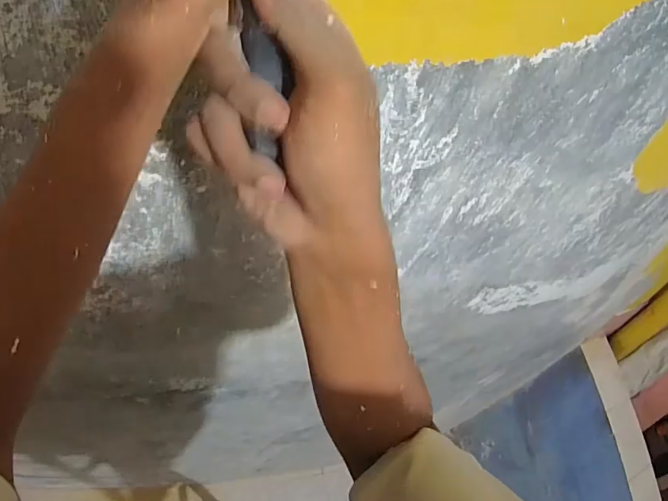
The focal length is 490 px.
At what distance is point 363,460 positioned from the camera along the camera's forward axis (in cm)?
39.0

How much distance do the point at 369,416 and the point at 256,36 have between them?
0.266 m

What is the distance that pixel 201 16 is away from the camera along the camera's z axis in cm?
17.7

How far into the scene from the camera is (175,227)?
47.6 cm

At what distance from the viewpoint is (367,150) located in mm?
203

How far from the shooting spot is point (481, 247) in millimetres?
723

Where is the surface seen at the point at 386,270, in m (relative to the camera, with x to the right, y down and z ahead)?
(0.027, 0.010, 0.254)

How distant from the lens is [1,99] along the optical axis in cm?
28.5

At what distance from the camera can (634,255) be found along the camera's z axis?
1.093 meters

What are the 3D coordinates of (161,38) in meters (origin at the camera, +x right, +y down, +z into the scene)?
(-0.065, -0.083, 0.168)

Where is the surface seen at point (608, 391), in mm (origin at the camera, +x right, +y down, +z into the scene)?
(1152, 581, 1709)

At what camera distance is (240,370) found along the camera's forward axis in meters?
0.895

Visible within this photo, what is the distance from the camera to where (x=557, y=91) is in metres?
0.475
